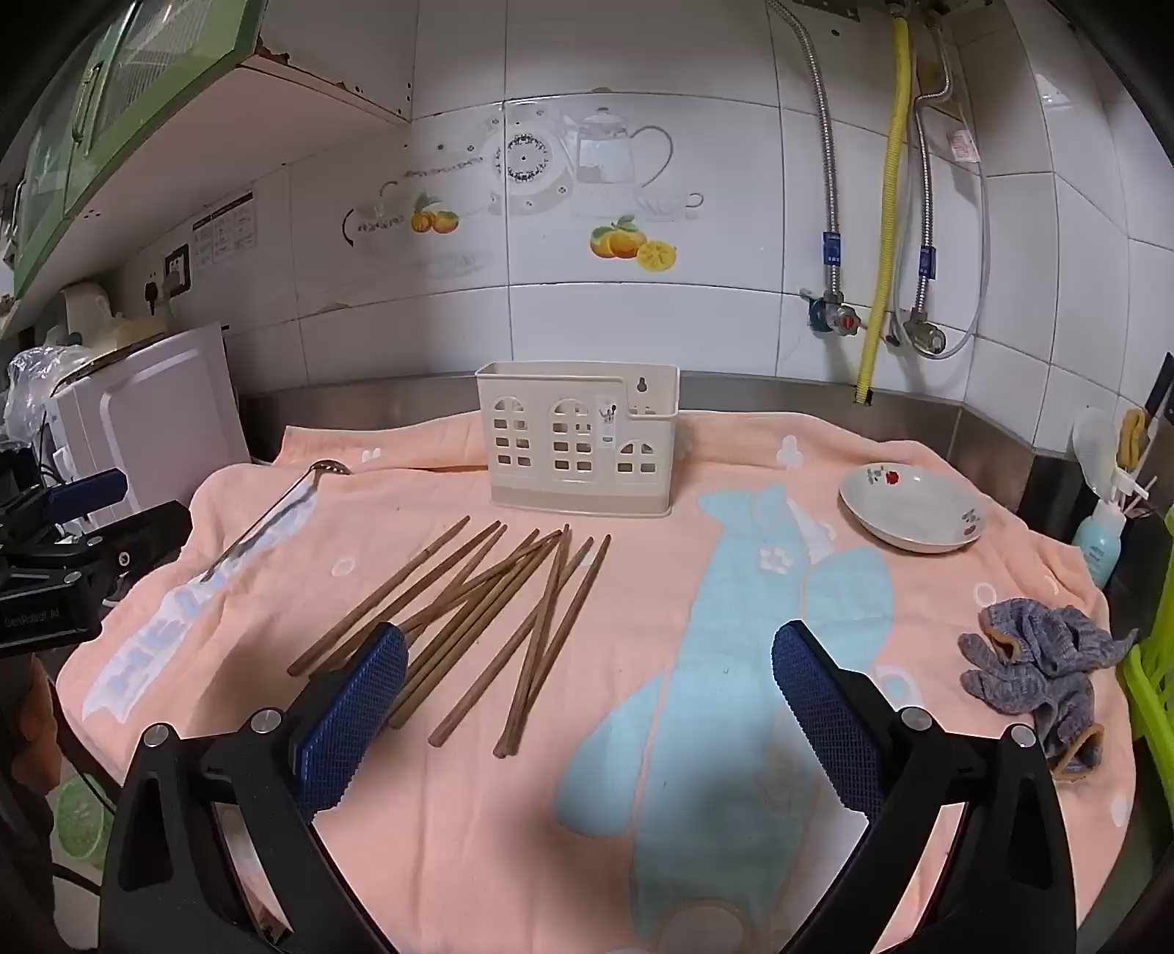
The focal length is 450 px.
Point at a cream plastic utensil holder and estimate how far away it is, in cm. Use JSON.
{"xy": [577, 435], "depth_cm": 42.3}
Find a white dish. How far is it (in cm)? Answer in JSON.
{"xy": [923, 511], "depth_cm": 41.7}
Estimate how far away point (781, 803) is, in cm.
18.8
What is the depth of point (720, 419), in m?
0.519
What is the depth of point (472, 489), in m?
0.512
